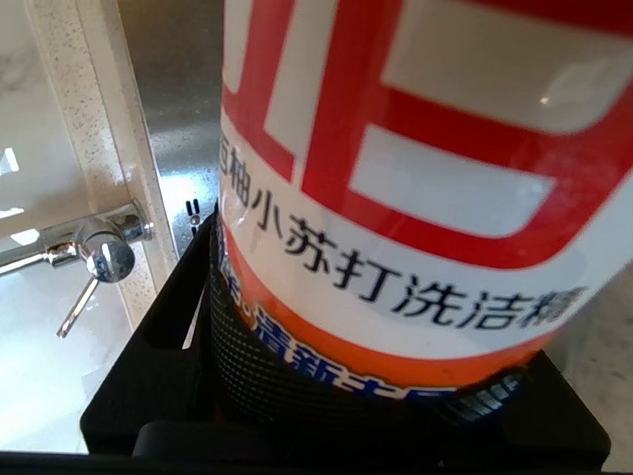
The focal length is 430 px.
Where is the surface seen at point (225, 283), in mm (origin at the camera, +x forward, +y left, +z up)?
(73, 16, -8)

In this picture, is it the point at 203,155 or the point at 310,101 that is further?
the point at 203,155

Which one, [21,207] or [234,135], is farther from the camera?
[21,207]

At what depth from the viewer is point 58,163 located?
459 millimetres

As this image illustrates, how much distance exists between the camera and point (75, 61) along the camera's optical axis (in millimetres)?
433

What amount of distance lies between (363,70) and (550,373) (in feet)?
0.24

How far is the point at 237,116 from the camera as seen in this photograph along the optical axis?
5.7 cm

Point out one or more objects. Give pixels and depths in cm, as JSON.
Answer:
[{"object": "dish soap bottle", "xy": [416, 165], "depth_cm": 4.8}]

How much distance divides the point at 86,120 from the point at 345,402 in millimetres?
495

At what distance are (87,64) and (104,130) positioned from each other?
0.07m

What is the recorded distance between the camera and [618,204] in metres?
0.05

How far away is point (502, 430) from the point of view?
0.07m

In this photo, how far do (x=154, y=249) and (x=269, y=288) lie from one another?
455 mm

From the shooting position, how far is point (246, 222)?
0.06 meters

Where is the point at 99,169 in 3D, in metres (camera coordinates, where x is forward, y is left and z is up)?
(0.486, 0.255, 0.080)

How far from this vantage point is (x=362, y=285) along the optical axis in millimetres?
56

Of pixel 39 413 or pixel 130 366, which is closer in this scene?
pixel 130 366

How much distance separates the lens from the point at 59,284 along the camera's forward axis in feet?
1.65
